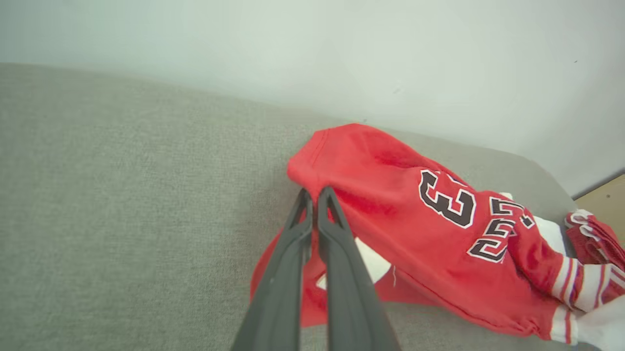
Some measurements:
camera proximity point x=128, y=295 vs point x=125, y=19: point x=128, y=295
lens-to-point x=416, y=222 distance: 21.7 centimeters
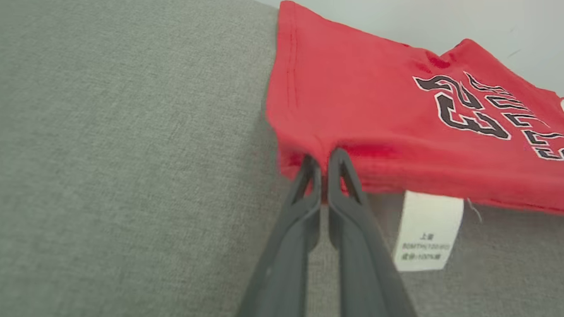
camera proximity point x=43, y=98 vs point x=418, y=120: point x=43, y=98
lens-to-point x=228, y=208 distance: 15.5 centimeters
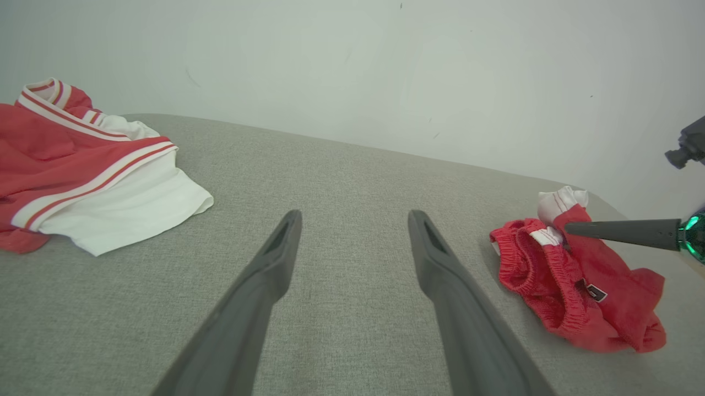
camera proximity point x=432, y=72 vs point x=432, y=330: point x=432, y=330
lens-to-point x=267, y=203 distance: 28.3 centimeters
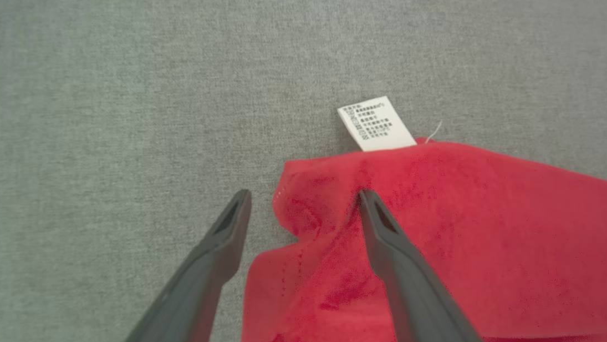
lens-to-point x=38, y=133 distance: 11.5 centimeters
